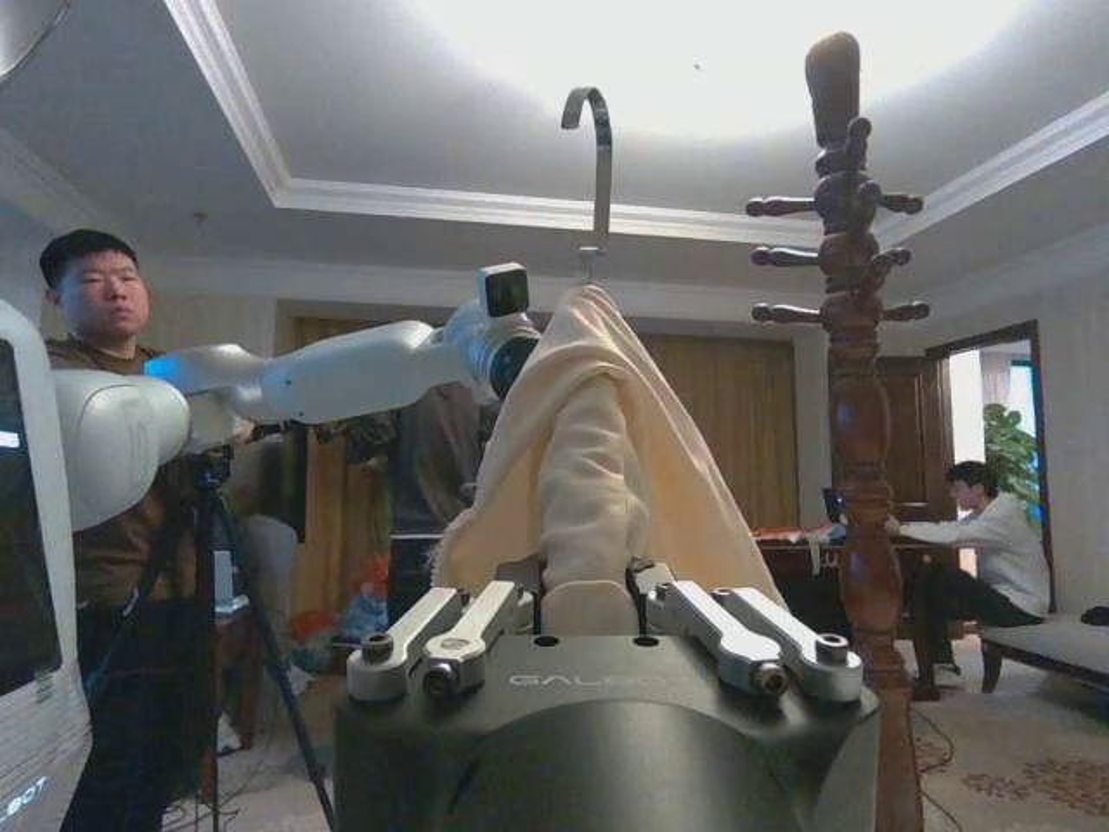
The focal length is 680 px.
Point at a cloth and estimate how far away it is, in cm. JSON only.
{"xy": [998, 533], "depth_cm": 338.7}
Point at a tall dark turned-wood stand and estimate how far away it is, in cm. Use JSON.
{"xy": [844, 200], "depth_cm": 98.2}
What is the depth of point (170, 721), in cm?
171.6
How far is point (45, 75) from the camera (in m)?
2.491
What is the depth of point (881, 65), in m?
2.477
